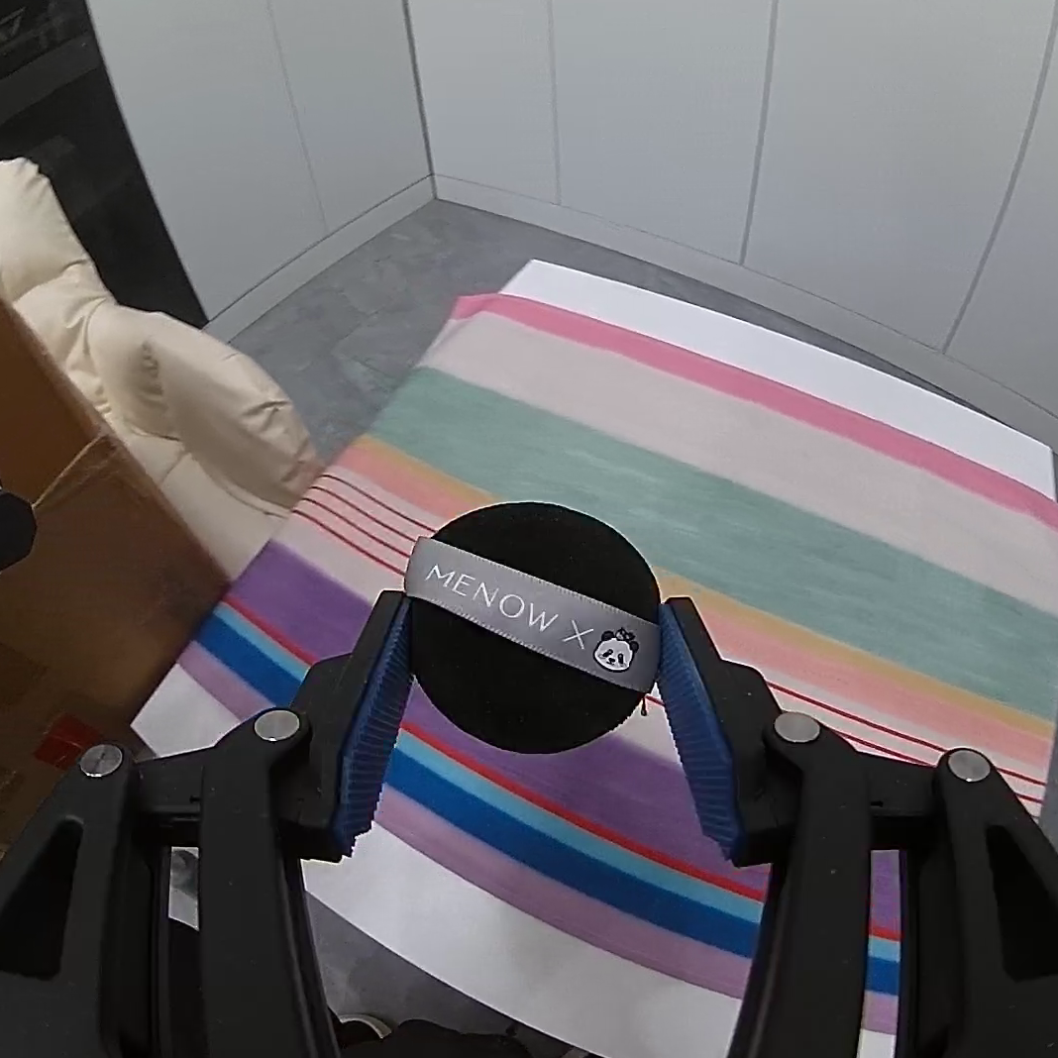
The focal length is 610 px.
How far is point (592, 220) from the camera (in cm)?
136.5
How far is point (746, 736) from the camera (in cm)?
7.4
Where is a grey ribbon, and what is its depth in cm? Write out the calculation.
Location: (578, 631)
Endpoints: (408, 562), (657, 662)
Apparent span = sqrt((657 - 408)^2 + (662 - 562)^2) = 268 px
Actual span ≈ 5.1 cm
Distance = focal length * actual span / apparent span = 610 * 5.1 / 268 = 11.6 cm
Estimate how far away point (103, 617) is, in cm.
28.5
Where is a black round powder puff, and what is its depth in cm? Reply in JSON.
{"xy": [489, 685], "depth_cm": 10.9}
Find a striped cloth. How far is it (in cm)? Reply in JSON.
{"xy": [886, 578], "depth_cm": 35.2}
